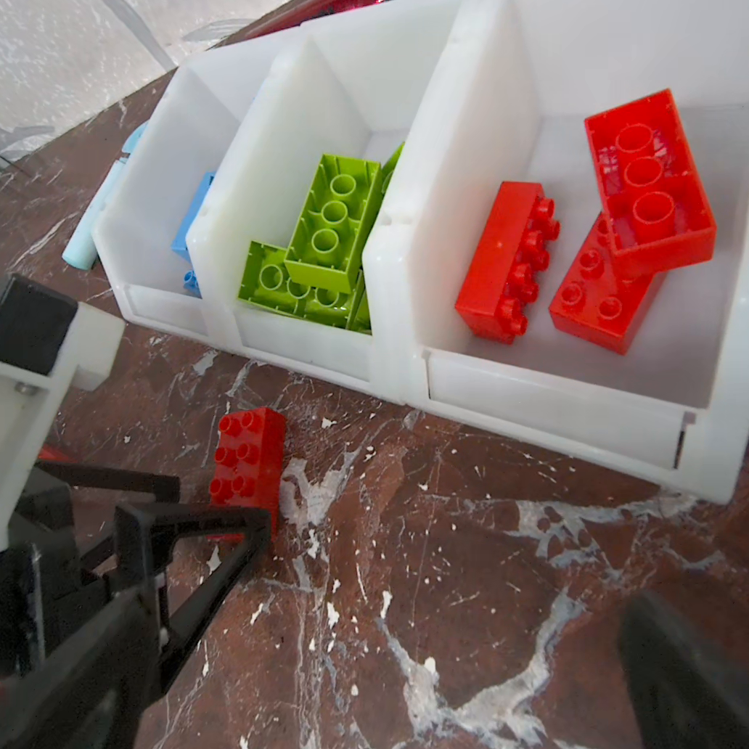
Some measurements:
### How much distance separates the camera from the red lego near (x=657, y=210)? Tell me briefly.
7.1 in, roughly.

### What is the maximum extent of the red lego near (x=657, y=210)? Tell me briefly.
2.6 in end to end.

